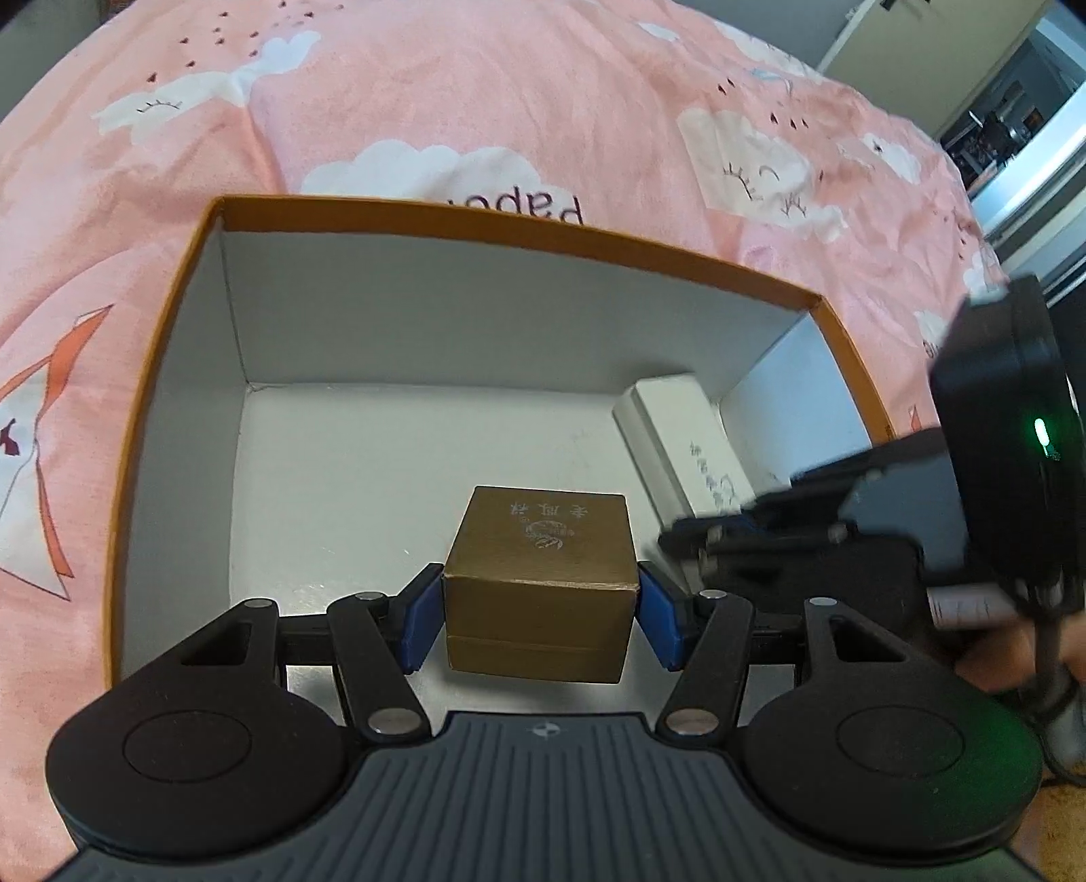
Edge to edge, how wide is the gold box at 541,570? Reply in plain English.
My estimate is 5.2 cm.
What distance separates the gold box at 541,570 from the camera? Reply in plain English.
It's roughly 13.7 cm from the lens.
